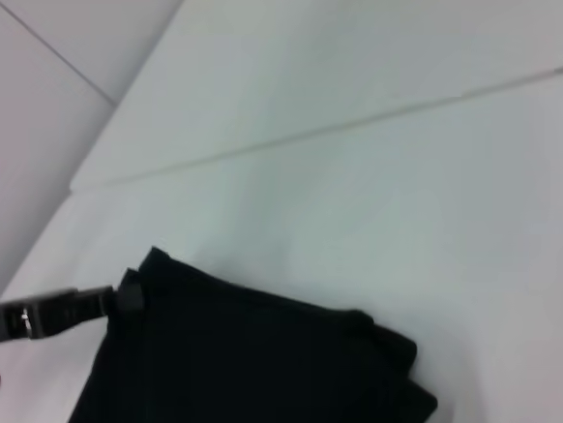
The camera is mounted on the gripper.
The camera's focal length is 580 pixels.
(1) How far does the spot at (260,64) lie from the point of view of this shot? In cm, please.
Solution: 67.4
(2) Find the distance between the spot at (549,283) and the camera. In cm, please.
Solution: 29.1
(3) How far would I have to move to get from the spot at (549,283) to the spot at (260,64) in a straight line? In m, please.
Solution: 0.461
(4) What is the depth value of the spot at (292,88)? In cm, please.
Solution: 58.8
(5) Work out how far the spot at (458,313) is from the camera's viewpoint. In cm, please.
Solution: 31.4
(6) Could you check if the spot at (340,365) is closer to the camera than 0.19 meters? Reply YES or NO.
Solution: NO
